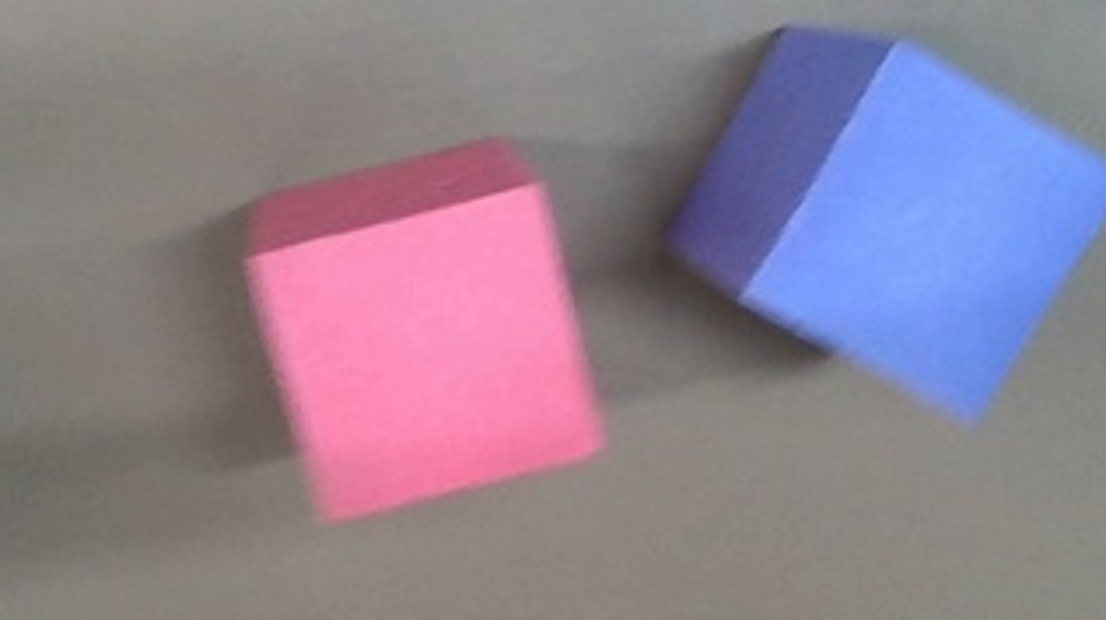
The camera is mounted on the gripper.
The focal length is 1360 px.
What gripper opening do I need for the purple block located at 897,222 (inches)? Just the number.
3.2
What is the Euclidean distance between the red block located at 425,341 and the purple block located at 897,222 (inches)? Just the number.
3.9
